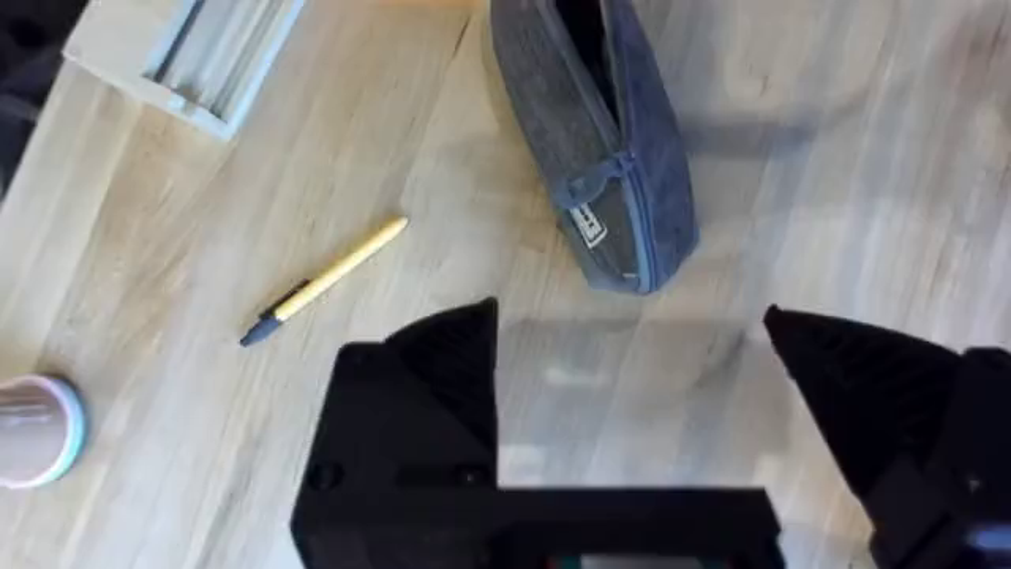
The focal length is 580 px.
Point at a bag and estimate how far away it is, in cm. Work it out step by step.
Location: (608, 150)
Edges: (534, 158), (674, 113)
Size in pixels = √((674 - 534)² + (158 - 113)²) = 147 px
Real size ≈ 8.4 cm
Depth = focal length · real size / size in pixels = 580 · 8.4 / 147 = 33.1 cm
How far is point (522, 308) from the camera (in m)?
0.39
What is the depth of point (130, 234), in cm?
44.7
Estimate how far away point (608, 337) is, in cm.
37.5
